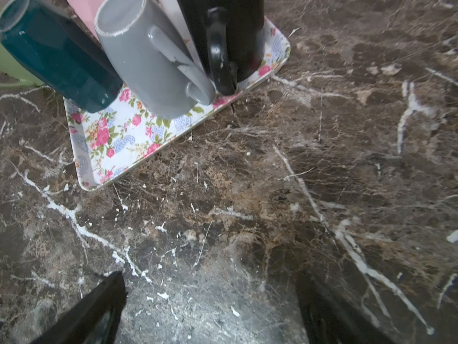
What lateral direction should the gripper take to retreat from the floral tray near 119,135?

right

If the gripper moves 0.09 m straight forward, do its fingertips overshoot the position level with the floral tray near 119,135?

no

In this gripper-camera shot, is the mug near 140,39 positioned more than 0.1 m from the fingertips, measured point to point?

yes

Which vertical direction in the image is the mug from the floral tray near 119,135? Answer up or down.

up

